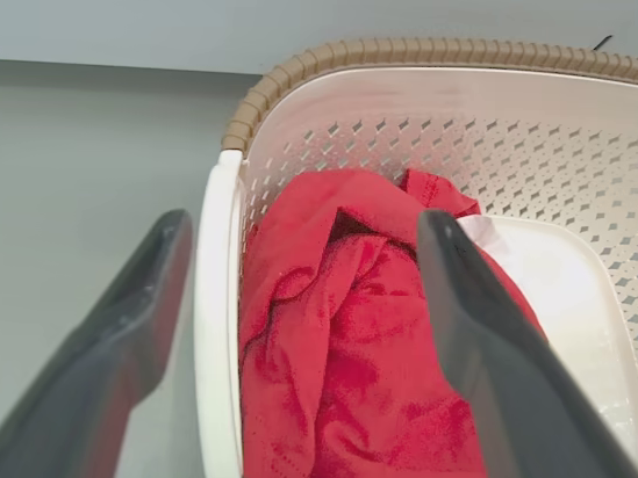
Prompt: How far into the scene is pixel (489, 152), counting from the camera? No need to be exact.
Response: 33 cm

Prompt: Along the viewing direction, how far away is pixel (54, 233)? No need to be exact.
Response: 34 cm

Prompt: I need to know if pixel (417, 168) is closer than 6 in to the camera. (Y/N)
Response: N

